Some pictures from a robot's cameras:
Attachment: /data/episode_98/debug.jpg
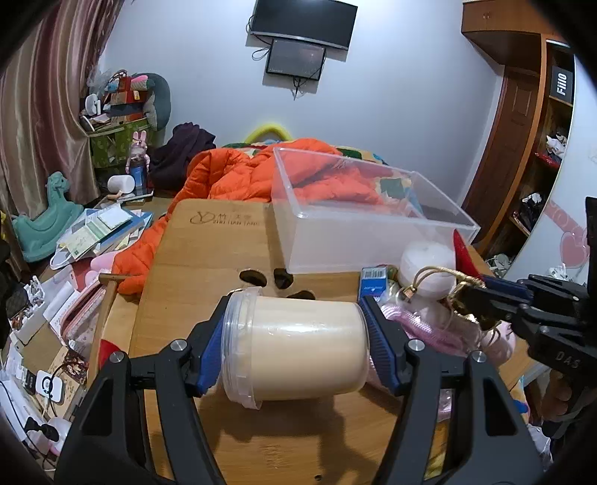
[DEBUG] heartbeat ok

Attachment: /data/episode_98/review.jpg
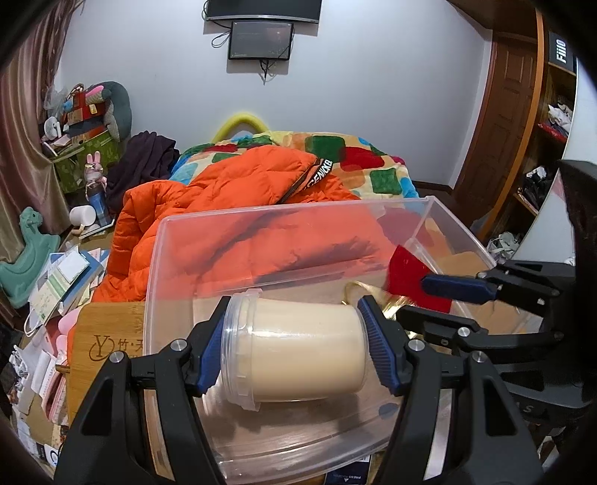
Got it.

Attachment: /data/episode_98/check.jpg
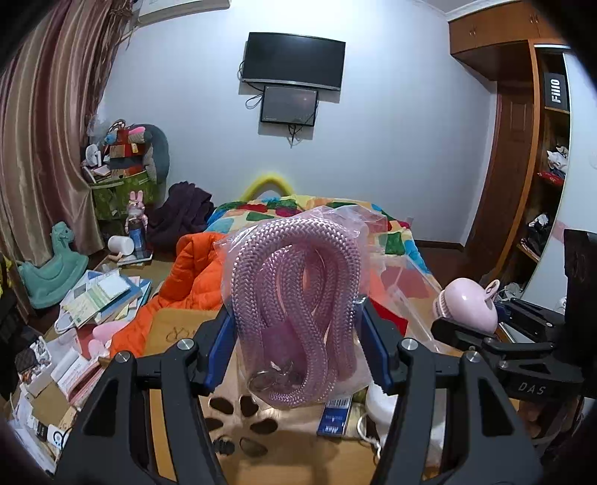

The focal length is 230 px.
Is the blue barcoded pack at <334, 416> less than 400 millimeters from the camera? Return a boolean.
True
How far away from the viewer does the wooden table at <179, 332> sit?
247 millimeters
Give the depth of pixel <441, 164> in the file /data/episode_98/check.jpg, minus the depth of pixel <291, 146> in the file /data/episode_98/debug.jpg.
1353 millimeters
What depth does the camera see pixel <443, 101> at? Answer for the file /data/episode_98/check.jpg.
1494 millimeters
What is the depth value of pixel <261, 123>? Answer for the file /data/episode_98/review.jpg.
1477 millimeters
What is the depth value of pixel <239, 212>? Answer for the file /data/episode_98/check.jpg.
935 millimeters
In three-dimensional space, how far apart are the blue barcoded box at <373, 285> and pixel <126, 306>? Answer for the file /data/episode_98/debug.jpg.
367 millimeters
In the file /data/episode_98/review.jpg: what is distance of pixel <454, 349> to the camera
87 millimeters
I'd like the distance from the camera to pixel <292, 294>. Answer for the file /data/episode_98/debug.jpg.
205 millimeters
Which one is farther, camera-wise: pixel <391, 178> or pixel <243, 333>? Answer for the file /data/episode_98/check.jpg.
Pixel <391, 178>
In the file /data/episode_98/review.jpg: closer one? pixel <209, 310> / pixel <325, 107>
Pixel <209, 310>
